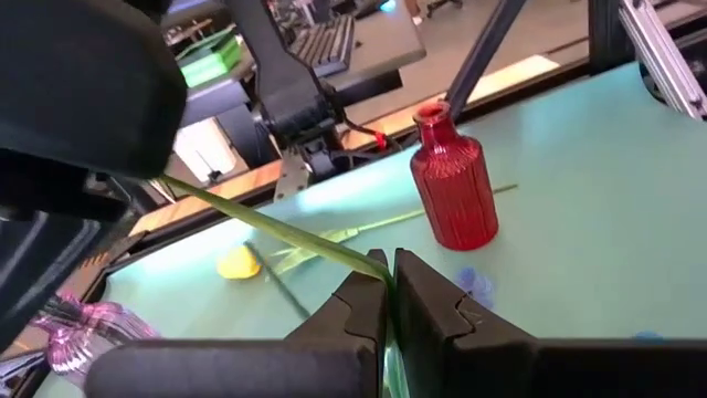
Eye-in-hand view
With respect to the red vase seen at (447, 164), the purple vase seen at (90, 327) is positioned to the left in the frame.
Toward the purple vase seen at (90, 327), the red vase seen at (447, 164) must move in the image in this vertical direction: down.
